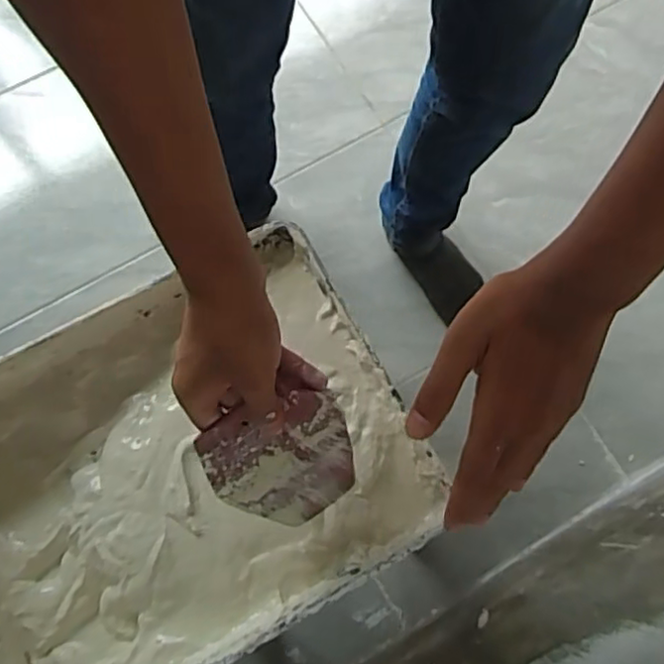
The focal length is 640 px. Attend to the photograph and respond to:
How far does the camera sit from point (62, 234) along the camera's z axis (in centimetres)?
104.5

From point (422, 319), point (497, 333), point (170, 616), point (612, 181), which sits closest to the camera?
point (612, 181)

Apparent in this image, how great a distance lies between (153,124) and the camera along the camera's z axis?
31.7 cm

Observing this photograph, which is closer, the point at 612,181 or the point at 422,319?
the point at 612,181

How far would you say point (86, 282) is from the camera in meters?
1.02

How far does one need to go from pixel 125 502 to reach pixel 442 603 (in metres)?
0.57

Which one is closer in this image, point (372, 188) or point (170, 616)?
point (170, 616)

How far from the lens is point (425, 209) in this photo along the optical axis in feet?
3.08

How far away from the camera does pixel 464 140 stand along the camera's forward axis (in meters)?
0.75

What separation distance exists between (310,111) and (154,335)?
687 millimetres

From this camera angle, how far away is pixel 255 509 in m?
0.44

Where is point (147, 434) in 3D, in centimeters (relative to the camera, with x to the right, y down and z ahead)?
(-14.5, 8.1, 50.4)

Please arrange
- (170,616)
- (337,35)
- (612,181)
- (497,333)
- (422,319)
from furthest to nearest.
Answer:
(337,35) → (422,319) → (170,616) → (497,333) → (612,181)

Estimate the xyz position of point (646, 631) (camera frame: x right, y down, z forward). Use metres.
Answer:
(0.243, 0.231, 0.495)

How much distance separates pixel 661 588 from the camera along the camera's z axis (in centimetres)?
55.5

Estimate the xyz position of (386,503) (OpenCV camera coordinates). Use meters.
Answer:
(0.041, 0.131, 0.487)

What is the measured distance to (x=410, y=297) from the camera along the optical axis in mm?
1031

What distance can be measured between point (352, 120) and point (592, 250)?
0.86 meters

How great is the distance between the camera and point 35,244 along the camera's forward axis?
1042 mm

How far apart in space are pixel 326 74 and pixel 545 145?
1.287 feet

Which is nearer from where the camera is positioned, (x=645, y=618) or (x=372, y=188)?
(x=645, y=618)

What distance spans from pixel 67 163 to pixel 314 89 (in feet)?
1.42

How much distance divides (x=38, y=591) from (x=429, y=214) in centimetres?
69.4
